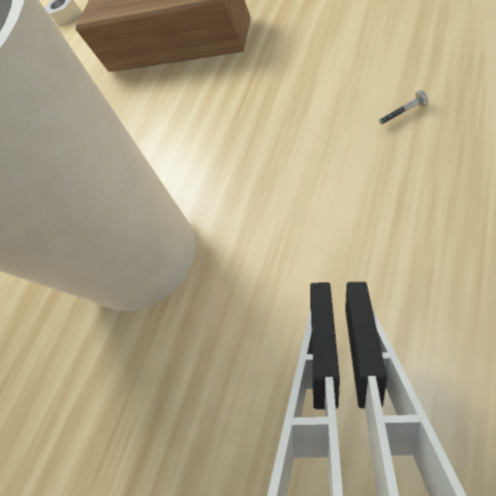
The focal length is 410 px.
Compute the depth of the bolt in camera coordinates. 0.185 meters
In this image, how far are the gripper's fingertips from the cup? 0.083 meters
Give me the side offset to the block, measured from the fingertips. left by 0.086 meters
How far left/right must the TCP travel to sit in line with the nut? left by 0.175 meters
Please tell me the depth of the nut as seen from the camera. 0.286 meters
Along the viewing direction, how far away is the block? 0.225 meters
